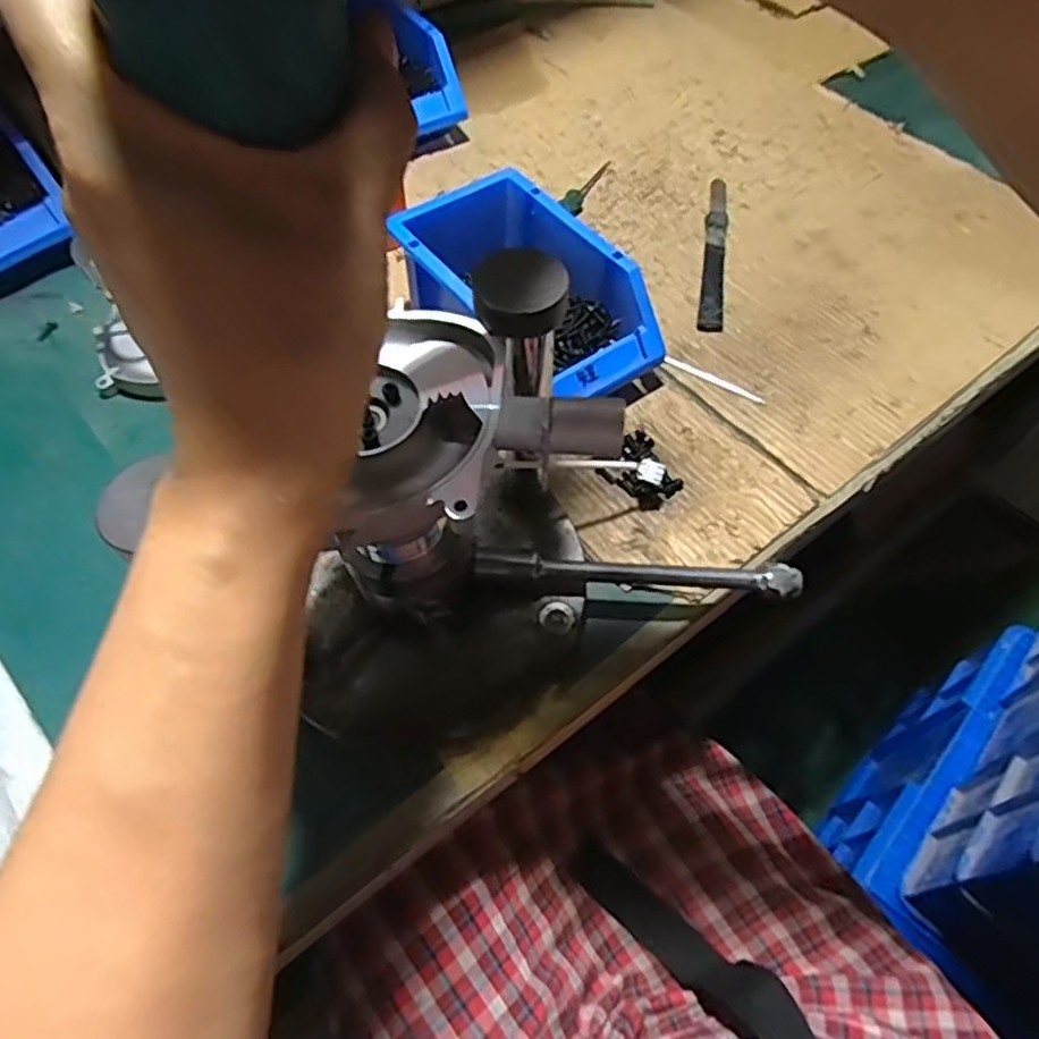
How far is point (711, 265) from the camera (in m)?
0.586
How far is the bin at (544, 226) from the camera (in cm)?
51.5
